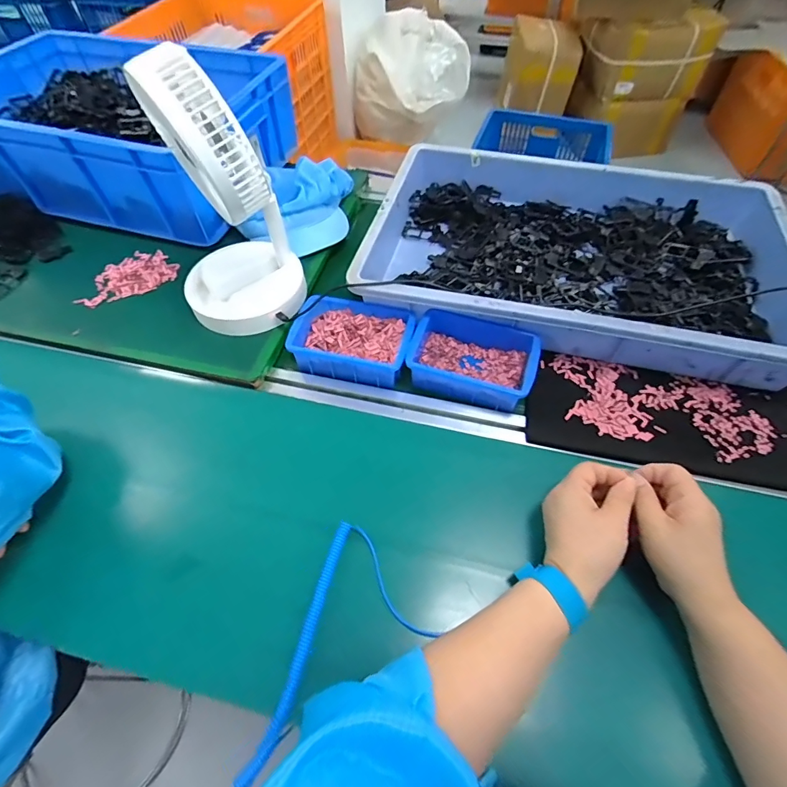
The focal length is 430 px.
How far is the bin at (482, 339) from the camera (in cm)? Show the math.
Opposite edges: (409, 344), (536, 376)
True size ≈ 16.2 cm
Apparent size = √((536 - 409)² + (376 - 344)²) = 131 px
Distance from the camera = focal length × true size / apparent size = 430 × 16.2 / 131 = 53.2 cm
